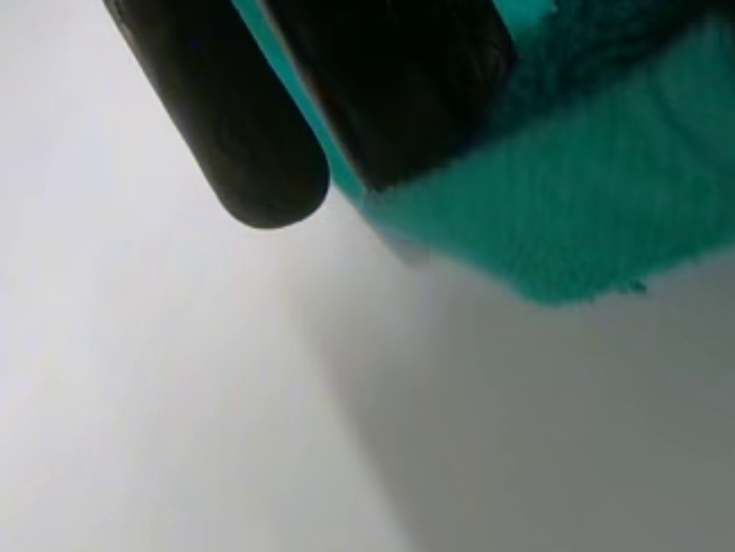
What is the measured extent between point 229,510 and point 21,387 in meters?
0.114

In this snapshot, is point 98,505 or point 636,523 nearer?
point 636,523

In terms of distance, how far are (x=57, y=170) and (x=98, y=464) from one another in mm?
158

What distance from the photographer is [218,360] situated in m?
0.301

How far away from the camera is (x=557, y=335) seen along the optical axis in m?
0.241

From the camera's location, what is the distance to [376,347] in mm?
271

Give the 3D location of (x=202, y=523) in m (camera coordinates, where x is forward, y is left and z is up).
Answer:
(0.275, 0.047, -0.072)

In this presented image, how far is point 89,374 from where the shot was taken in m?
0.330

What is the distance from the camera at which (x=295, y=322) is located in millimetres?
292

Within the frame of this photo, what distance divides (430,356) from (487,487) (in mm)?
44

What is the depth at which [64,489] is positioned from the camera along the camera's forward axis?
309mm

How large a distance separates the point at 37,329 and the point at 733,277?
25.8cm

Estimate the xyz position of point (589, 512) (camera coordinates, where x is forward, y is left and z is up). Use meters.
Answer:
(0.215, -0.054, -0.058)

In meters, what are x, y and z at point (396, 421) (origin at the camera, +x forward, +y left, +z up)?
(0.256, -0.009, -0.041)

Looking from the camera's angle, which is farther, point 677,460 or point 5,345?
point 5,345

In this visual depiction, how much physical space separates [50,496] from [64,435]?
21 millimetres

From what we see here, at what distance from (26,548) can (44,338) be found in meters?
0.081

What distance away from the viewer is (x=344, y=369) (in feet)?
0.897

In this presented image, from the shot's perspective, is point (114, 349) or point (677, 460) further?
point (114, 349)

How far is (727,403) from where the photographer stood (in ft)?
0.686

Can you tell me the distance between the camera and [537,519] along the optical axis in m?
0.221
